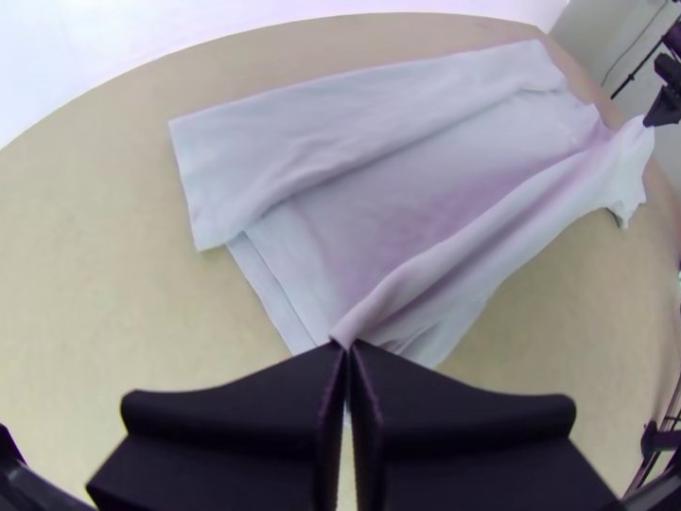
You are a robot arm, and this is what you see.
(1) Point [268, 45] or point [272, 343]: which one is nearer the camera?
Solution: point [272, 343]
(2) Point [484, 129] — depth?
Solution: about 34 centimeters
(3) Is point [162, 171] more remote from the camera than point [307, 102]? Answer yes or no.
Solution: no
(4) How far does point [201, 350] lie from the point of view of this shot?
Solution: about 21 centimeters
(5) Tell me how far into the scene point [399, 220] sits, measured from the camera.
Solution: about 27 centimeters
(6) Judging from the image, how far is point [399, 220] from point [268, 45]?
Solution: about 28 centimeters
